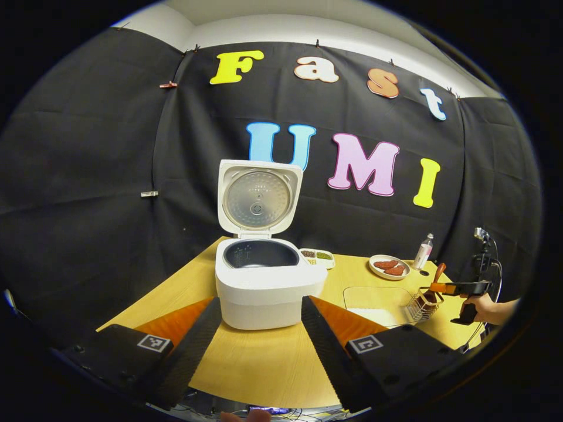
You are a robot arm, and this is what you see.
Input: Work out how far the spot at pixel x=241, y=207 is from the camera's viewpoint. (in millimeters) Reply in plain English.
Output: Its depth is about 534 mm.
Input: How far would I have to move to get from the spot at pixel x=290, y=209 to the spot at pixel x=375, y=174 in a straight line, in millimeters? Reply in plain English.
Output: That's roughly 513 mm.
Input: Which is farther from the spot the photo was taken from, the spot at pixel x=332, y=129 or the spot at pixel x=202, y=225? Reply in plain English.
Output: The spot at pixel x=202, y=225, by depth.
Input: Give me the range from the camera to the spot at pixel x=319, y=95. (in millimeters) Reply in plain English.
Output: Around 778 mm.
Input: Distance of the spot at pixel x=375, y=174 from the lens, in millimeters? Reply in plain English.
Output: I'd say 796 mm.
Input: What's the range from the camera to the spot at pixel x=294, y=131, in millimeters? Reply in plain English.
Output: Around 829 mm.
